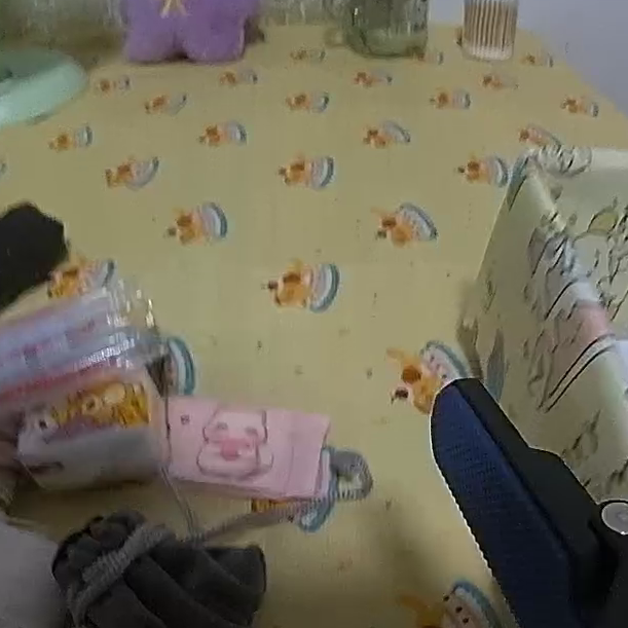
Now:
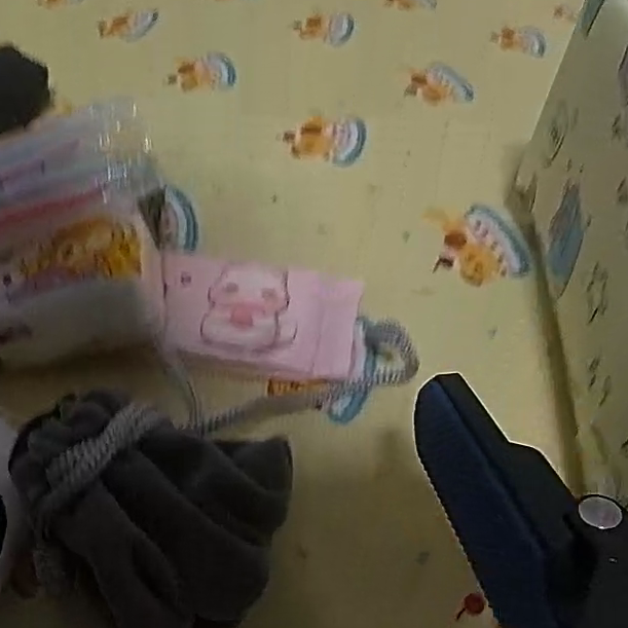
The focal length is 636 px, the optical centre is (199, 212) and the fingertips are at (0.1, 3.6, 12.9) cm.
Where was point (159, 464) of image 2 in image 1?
[165, 568]
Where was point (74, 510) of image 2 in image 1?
[103, 601]
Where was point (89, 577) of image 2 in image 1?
out of view
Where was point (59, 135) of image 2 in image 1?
[79, 311]
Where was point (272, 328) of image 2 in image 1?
[254, 458]
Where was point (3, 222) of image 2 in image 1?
[38, 383]
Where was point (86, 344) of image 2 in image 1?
[108, 476]
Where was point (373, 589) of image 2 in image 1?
out of view
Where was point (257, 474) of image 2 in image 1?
[238, 573]
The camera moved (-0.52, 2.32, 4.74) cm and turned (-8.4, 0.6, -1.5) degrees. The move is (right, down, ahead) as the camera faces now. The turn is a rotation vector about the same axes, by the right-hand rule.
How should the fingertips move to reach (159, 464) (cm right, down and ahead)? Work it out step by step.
In image 1: (165, 568)
Lens distortion: too large to triangulate
Depth by eye ≈ 12.0 cm
Right of the camera ≈ -0.8 cm
Down from the camera ≈ 5.0 cm
Offset = (right, down, depth) - fingertips = (-0.8, 5.0, 12.0) - (0.1, 3.6, 12.9) = (-0.9, 1.4, -0.9) cm
Between the fingers? maybe
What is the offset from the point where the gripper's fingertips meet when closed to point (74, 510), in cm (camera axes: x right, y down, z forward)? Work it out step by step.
In image 1: (103, 601)
Lens distortion: too large to triangulate
Depth by eye ≈ 11.2 cm
Right of the camera ≈ -2.4 cm
Down from the camera ≈ 5.8 cm
Offset = (right, down, depth) - fingertips = (-2.4, 5.8, 11.2) - (0.1, 3.6, 12.9) = (-2.5, 2.2, -1.7) cm
Between the fingers? maybe
